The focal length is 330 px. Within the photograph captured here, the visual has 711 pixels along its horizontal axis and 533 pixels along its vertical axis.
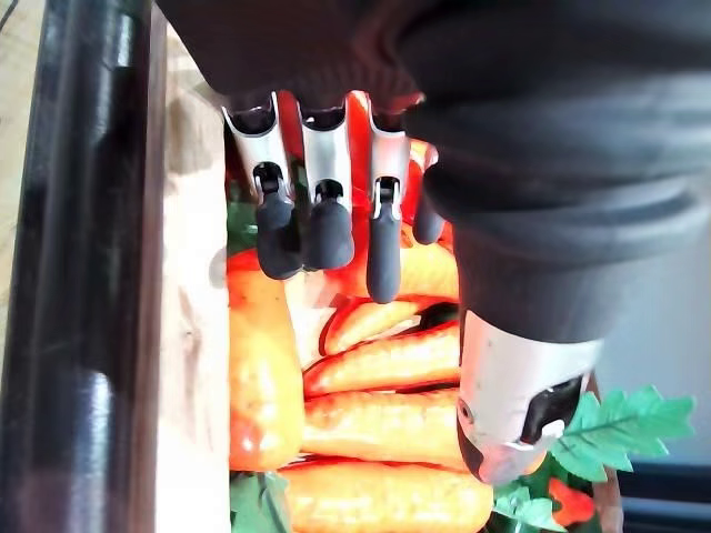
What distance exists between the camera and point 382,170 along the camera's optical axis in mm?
126

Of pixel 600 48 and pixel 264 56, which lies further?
pixel 264 56

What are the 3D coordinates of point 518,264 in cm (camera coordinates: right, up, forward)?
(2.8, 0.2, 6.2)

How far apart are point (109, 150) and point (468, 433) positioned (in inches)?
5.26

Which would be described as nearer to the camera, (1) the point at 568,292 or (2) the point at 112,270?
(1) the point at 568,292

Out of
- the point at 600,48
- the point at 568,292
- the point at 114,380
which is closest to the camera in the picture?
the point at 600,48

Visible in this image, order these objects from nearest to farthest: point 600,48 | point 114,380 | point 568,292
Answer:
1. point 600,48
2. point 568,292
3. point 114,380

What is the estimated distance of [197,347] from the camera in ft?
0.363

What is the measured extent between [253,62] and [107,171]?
5.8 centimetres

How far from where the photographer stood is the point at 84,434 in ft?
0.274

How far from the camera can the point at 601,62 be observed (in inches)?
1.63

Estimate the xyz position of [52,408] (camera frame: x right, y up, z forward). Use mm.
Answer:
(-76, -32, 81)

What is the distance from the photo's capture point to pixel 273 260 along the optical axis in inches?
4.79

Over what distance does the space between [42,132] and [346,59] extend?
0.089 meters

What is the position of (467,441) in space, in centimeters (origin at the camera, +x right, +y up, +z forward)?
(3.0, -4.8, 9.9)

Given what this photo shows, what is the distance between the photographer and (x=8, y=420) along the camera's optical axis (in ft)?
0.255

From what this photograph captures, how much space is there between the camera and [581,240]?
5.5 cm

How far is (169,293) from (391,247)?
0.080 metres

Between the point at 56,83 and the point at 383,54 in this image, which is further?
the point at 56,83

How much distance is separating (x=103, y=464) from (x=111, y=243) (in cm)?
5.9

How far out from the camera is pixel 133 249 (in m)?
0.101

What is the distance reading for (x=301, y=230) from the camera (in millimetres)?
130
